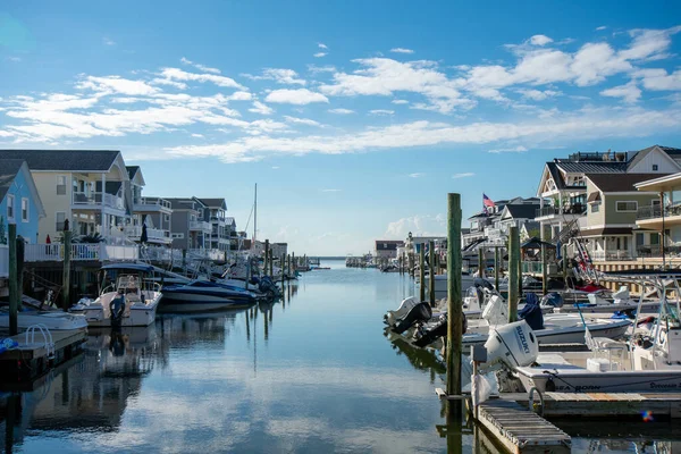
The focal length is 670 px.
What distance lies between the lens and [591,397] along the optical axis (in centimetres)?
1542

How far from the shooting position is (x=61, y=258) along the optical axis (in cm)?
3556

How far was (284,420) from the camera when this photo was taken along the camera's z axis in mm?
16438

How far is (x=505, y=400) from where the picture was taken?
1553cm

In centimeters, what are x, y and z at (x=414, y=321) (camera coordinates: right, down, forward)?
(322, 410, 2905)

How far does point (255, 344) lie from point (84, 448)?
625 inches

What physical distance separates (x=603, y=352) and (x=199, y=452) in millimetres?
10853

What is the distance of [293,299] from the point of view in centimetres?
6144

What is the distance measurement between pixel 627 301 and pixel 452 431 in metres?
22.9

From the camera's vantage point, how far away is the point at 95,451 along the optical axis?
14.0 meters

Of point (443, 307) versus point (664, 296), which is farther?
point (443, 307)

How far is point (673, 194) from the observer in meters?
45.6

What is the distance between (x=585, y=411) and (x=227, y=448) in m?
8.04

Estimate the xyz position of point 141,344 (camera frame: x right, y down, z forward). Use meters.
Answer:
(-8.52, 5.03, 28.73)

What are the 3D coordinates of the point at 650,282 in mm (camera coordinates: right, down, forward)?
(7850, 1392, 16984)

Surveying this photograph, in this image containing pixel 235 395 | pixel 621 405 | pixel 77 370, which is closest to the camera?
pixel 621 405

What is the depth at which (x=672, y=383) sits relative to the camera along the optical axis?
15.9 metres

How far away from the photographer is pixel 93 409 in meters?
17.2

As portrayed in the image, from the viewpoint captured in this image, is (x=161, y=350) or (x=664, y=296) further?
(x=161, y=350)

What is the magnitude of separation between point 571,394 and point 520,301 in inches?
1120

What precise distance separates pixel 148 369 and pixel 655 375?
1578 cm

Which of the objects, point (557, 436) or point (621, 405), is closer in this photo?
point (557, 436)

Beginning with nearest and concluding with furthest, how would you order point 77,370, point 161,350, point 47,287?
point 77,370 → point 161,350 → point 47,287
